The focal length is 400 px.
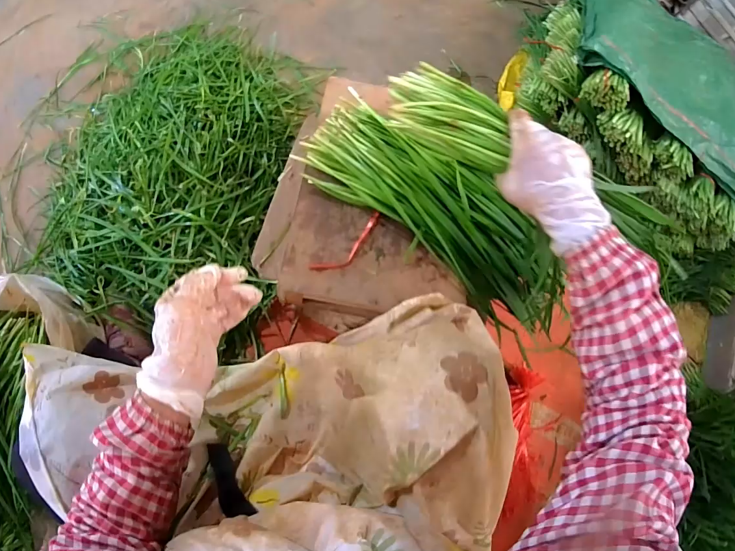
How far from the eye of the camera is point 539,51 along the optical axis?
0.951 meters

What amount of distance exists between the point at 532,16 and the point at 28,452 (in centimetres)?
156.3

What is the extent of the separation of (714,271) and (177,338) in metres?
1.517

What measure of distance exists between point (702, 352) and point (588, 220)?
4.107 feet

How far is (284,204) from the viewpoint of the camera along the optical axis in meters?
0.679

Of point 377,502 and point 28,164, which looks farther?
point 28,164

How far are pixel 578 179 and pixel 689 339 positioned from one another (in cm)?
119.0

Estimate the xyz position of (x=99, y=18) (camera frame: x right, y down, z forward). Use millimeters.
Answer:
(-806, -793, 818)

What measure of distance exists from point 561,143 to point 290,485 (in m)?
0.419

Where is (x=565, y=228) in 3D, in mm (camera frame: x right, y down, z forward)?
(165, -38, 302)

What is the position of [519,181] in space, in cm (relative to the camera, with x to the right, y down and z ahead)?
(13.5, -8.3, 32.9)

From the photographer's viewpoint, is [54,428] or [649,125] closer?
[54,428]

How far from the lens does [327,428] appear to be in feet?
1.473

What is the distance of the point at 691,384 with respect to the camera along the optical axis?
87.1 centimetres

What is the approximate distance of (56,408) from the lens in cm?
31.2

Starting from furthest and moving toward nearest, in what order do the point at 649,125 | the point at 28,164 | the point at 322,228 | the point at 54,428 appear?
the point at 649,125 > the point at 28,164 > the point at 322,228 > the point at 54,428

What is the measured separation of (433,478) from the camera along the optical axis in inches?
13.87

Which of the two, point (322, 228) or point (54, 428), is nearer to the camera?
point (54, 428)

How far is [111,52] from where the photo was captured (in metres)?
0.819

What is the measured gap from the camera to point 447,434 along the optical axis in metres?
0.330

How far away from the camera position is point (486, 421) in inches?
13.97

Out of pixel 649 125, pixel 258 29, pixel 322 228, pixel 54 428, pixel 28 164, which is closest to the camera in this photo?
pixel 54 428

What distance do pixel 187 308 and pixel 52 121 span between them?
0.919 m
